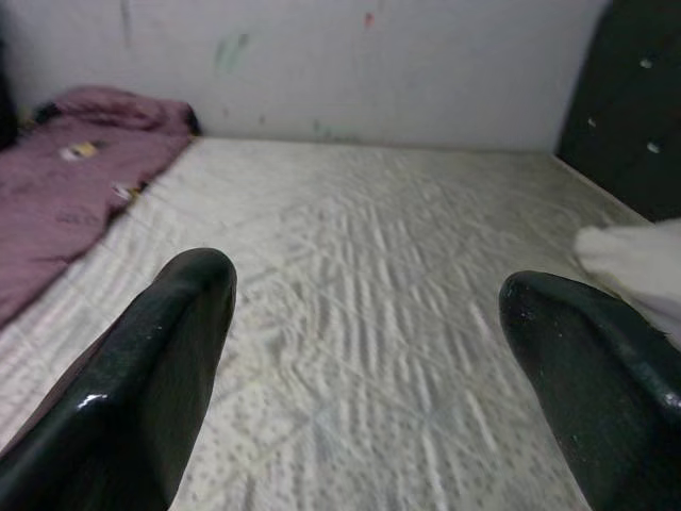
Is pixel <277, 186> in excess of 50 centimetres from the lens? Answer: Yes.
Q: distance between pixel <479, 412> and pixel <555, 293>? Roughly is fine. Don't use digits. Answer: Fifty-two centimetres.
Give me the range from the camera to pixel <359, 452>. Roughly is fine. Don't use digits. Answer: Forty-nine centimetres.
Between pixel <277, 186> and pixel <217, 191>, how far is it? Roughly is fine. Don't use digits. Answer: Fifteen centimetres.
